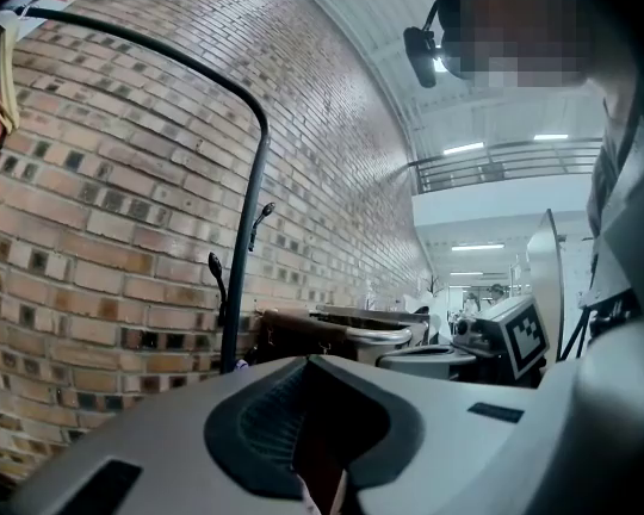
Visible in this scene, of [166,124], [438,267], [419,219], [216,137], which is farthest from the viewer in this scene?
[438,267]

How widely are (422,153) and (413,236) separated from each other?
3.00m

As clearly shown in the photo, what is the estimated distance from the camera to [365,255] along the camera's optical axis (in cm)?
128.3

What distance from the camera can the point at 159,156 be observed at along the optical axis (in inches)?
13.45

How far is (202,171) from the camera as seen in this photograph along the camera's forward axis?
44.1 cm

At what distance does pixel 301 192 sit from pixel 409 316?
655 millimetres

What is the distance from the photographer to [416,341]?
37.2 centimetres

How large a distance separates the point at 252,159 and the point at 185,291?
49.9 cm

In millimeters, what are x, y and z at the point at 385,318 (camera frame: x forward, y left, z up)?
(584, -221, -209)

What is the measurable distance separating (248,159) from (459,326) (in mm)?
725

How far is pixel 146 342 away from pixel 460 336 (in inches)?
24.27

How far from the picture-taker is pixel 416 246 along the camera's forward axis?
10.593ft

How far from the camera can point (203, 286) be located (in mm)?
430

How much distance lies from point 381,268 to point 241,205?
1.29 metres

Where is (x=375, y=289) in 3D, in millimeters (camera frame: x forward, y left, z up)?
(1390, -422, -247)

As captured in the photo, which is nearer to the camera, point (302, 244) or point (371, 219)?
point (302, 244)

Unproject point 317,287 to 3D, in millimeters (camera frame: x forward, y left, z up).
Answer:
(824, 18, -141)

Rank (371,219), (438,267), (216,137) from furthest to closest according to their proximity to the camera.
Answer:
(438,267)
(371,219)
(216,137)

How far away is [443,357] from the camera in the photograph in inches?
6.20

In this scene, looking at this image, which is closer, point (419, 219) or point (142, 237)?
point (142, 237)

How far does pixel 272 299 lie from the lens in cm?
61.6

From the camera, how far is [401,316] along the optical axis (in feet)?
1.81

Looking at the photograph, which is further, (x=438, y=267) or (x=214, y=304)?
(x=438, y=267)
